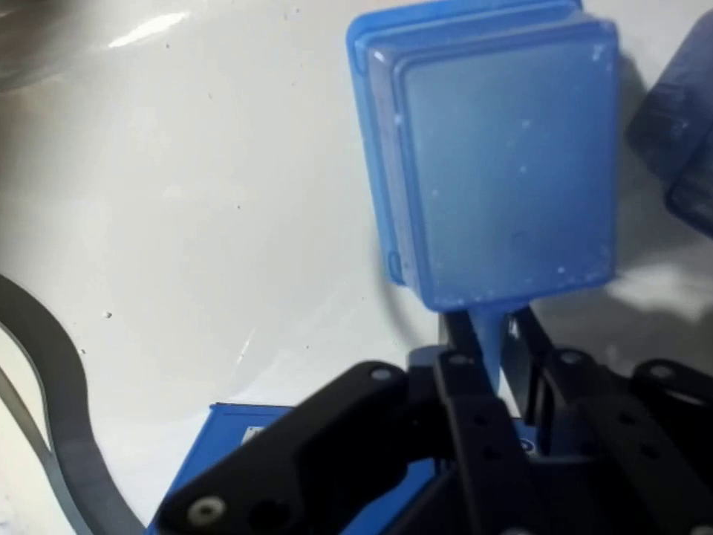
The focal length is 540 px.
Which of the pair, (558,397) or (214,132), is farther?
(214,132)

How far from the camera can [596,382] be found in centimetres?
11.5

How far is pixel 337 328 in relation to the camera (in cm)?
25.4

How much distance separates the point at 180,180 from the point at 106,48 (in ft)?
0.182

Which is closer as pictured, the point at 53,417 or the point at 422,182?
the point at 422,182

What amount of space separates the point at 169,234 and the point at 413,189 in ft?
0.514

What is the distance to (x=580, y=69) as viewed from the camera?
0.106m

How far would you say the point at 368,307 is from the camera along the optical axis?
248 millimetres

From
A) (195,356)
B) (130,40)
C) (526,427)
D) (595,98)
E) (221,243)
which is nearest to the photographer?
(595,98)

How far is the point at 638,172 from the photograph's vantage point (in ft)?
0.703

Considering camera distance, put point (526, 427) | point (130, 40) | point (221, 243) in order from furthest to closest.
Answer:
point (221, 243)
point (130, 40)
point (526, 427)

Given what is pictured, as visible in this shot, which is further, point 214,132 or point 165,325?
point 165,325

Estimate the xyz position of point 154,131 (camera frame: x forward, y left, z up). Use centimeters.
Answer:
(22.6, 8.1, 5.5)

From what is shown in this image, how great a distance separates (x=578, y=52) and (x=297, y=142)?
13.5 cm

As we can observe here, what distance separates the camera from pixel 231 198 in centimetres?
23.4

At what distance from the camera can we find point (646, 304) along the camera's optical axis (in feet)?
0.777

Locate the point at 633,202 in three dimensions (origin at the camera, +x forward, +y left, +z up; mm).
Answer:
(219, -115, 27)

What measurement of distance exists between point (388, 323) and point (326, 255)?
0.142 ft

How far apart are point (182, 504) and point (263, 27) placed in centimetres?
17.6

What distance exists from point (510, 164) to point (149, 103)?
16.4 cm

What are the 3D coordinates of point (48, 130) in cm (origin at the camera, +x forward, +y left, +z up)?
(23.1, 12.5, 5.6)

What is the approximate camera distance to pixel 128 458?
29.4cm

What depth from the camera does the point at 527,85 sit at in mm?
107
